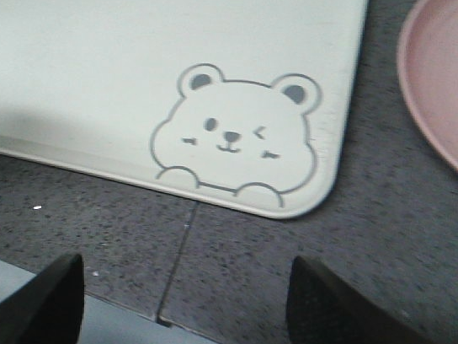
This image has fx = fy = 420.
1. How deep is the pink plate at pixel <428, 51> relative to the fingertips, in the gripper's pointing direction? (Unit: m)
around 0.18 m
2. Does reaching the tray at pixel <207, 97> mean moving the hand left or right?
right
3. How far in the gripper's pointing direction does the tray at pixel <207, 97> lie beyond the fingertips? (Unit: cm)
around 21 cm
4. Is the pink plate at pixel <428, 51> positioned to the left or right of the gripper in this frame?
right
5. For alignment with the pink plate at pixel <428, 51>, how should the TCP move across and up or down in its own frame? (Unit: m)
0.16 m right / 0.05 m up
